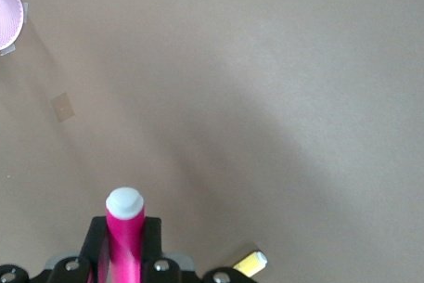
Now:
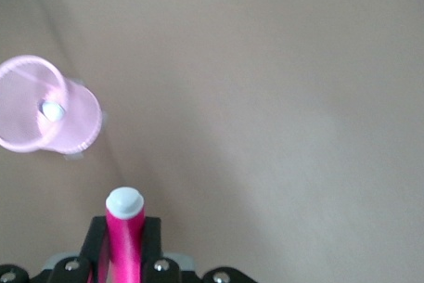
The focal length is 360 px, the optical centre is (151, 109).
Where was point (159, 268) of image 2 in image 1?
on the gripper
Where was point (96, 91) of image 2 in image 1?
out of view
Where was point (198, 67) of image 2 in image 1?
out of view
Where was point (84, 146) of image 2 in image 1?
[12, 38]
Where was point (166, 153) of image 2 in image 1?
[83, 24]
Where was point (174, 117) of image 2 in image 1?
out of view
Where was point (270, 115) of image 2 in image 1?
out of view
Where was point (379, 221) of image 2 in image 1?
[283, 32]
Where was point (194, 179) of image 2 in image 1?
[112, 41]
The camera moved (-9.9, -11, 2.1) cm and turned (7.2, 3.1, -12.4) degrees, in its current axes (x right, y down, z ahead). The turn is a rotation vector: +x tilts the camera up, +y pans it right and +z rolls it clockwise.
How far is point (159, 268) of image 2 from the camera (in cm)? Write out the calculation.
Same point in image 1: it moves with the camera, so can't triangulate
Depth ~ 11.6 cm
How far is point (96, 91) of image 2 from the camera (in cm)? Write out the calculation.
Same point in image 1: out of view, so can't triangulate
Depth ~ 42.2 cm
